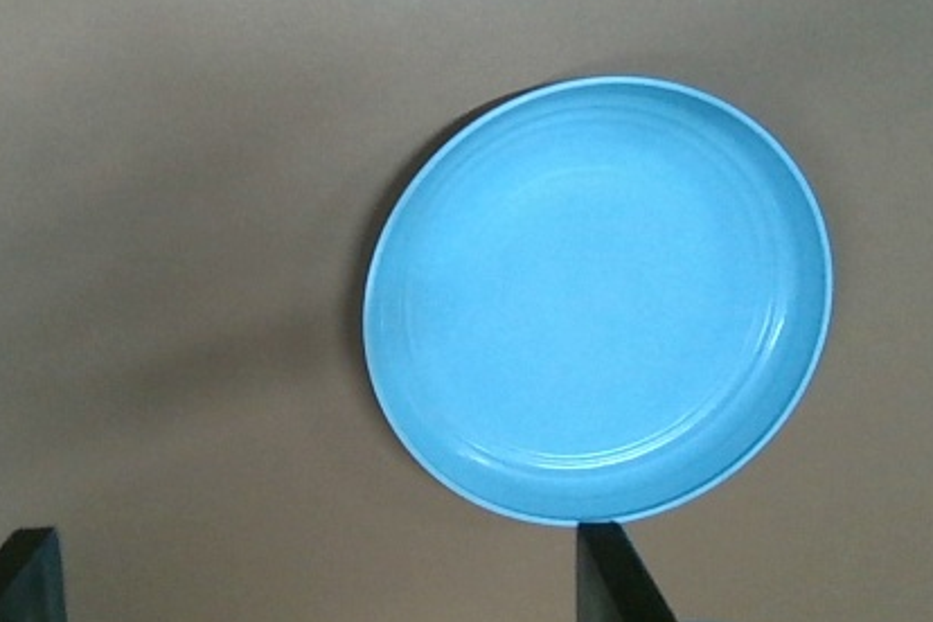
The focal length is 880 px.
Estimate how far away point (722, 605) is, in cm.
43.0
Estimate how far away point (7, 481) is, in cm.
38.9
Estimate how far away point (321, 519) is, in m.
0.40
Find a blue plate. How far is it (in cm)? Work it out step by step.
Pixel: (602, 273)
Endpoints: (366, 300), (830, 300)
Size in the image = 830 - 366 = 464 px
True size ≈ 19.6 cm
Distance from the camera = focal length · true size / size in the image = 880 · 19.6 / 464 = 37.2 cm
